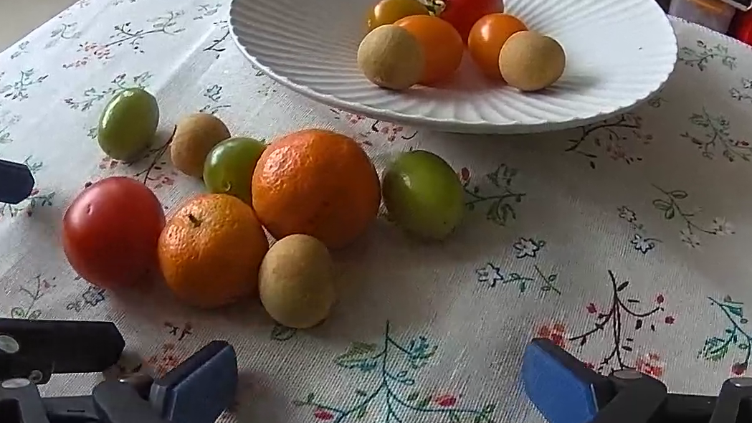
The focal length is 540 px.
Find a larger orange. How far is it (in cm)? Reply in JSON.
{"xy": [315, 188], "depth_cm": 15.9}
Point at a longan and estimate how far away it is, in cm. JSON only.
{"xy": [297, 281], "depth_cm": 14.9}
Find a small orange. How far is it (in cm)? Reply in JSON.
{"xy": [212, 250], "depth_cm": 15.1}
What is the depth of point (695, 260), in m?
0.175
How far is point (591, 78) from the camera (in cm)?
20.5
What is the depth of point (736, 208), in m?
0.194
